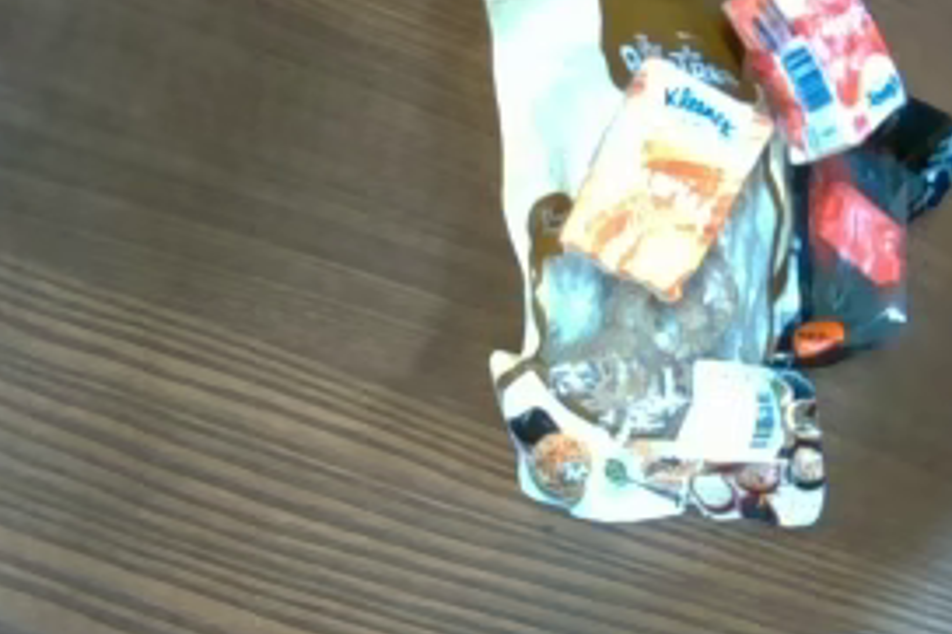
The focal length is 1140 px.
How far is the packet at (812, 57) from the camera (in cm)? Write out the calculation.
Actual span ≈ 5.2 cm
Edges: (760, 83), (876, 27)
Span in the image = sqrt((876 - 760)^2 + (83 - 27)^2) = 129 px
Distance = focal length * actual span / span in the image = 1140 * 5.2 / 129 = 46.0 cm
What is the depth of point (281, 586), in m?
0.415
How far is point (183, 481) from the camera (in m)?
0.403
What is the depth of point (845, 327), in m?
0.455
